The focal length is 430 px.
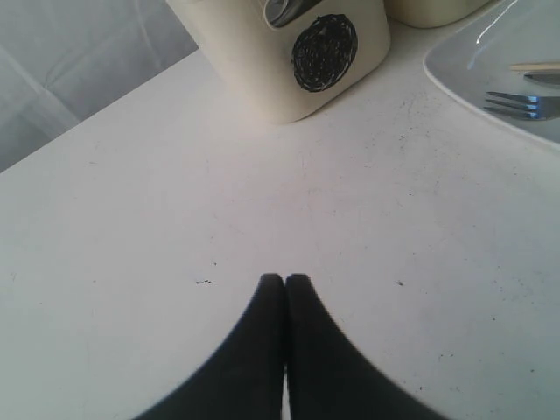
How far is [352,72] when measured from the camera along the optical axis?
44.7 centimetres

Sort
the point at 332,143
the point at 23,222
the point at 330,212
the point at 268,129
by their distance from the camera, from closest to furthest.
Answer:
1. the point at 330,212
2. the point at 332,143
3. the point at 268,129
4. the point at 23,222

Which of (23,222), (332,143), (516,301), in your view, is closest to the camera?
(516,301)

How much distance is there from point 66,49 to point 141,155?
0.285m

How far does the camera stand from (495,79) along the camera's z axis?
37.9 centimetres

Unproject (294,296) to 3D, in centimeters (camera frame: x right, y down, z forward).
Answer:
(0.4, 2.6, 10.4)

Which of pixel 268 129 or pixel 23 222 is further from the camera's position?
pixel 23 222

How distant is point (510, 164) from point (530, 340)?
0.137 m

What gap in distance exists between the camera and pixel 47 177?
631mm

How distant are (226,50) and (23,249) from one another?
349 mm

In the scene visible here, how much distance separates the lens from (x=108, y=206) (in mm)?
514

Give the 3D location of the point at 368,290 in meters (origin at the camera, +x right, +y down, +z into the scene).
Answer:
(0.060, 0.067, 0.287)

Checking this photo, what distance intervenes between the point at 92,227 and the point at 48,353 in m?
0.155

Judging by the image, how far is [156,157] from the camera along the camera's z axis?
54.4 centimetres

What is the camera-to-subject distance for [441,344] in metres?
0.242

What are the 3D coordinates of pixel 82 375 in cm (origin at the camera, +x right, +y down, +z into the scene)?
(-15.6, 14.8, 34.7)

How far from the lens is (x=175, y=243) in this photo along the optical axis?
413mm

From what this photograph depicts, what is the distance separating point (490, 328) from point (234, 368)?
0.689 ft

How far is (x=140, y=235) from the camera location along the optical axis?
17.59 inches

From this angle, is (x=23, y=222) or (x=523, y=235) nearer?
(x=523, y=235)

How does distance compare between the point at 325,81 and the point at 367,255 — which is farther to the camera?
the point at 325,81

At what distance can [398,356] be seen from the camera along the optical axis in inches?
9.72

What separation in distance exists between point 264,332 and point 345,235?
0.822ft
